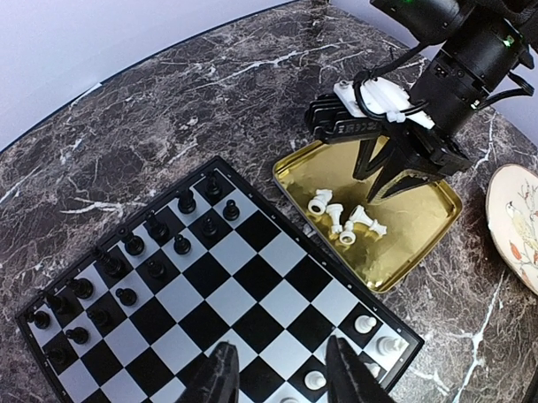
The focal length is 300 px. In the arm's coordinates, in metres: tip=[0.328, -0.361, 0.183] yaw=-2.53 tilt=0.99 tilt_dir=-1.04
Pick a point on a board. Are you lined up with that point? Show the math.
Board: at (254, 287)
Where the gripper would land if lowered vertically: (259, 359)
Gap right in the image ≈ -0.005 m
Gap up in the image ≈ 0.063 m
Image right, in the arm's axes = (cos(yaw), sin(yaw)) = (cos(-2.53), sin(-2.53)) = (-0.819, -0.574)
Image up, in the arm's axes = (-sin(yaw), cos(yaw)) = (0.574, -0.819)
Move = gap right * image right + gap up * image up = -0.005 * (-0.819, -0.574) + 0.063 * (0.574, -0.819) = (0.040, -0.049) m
New position = tip + move = (0.328, -0.361) + (0.040, -0.049) = (0.368, -0.410) m
Distance to move = sqrt(0.040^2 + (-0.049)^2) = 0.063 m
Lined up (within 0.02 m)? 0.063 >= 0.02, so no
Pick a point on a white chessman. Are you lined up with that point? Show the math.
White chessman: at (323, 195)
Where the gripper would land if lowered vertically: (259, 359)
Gap right in the image ≈ 0.064 m
Gap up in the image ≈ 0.161 m
Image right, in the arm's axes = (cos(yaw), sin(yaw)) = (cos(-2.53), sin(-2.53)) = (-0.819, -0.574)
Image up, in the arm's axes = (-sin(yaw), cos(yaw)) = (0.574, -0.819)
Move = gap right * image right + gap up * image up = 0.064 * (-0.819, -0.574) + 0.161 * (0.574, -0.819) = (0.040, -0.169) m
New position = tip + move = (0.328, -0.361) + (0.040, -0.169) = (0.368, -0.530) m
Distance to move = sqrt(0.040^2 + (-0.169)^2) = 0.174 m
Lined up (within 0.02 m)? 0.174 >= 0.02, so no
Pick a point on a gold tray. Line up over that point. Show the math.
Gold tray: at (418, 216)
Where the gripper would land if lowered vertically: (259, 359)
Gap right in the image ≈ 0.178 m
Gap up in the image ≈ 0.144 m
Image right, in the arm's axes = (cos(yaw), sin(yaw)) = (cos(-2.53), sin(-2.53)) = (-0.819, -0.574)
Image up, in the arm's axes = (-sin(yaw), cos(yaw)) = (0.574, -0.819)
Move = gap right * image right + gap up * image up = 0.178 * (-0.819, -0.574) + 0.144 * (0.574, -0.819) = (-0.063, -0.220) m
New position = tip + move = (0.328, -0.361) + (-0.063, -0.220) = (0.265, -0.581) m
Distance to move = sqrt((-0.063)^2 + (-0.220)^2) = 0.229 m
Lined up before the move (within 0.02 m)? 0.229 >= 0.02, so no
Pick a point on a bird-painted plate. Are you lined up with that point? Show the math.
Bird-painted plate: at (526, 213)
Where the gripper would land if lowered vertically: (259, 359)
Gap right in the image ≈ 0.371 m
Gap up in the image ≈ 0.146 m
Image right, in the arm's axes = (cos(yaw), sin(yaw)) = (cos(-2.53), sin(-2.53)) = (-0.819, -0.574)
Image up, in the arm's axes = (-sin(yaw), cos(yaw)) = (0.574, -0.819)
Move = gap right * image right + gap up * image up = 0.371 * (-0.819, -0.574) + 0.146 * (0.574, -0.819) = (-0.220, -0.333) m
New position = tip + move = (0.328, -0.361) + (-0.220, -0.333) = (0.108, -0.694) m
Distance to move = sqrt((-0.220)^2 + (-0.333)^2) = 0.399 m
Lined up (within 0.02 m)? 0.399 >= 0.02, so no
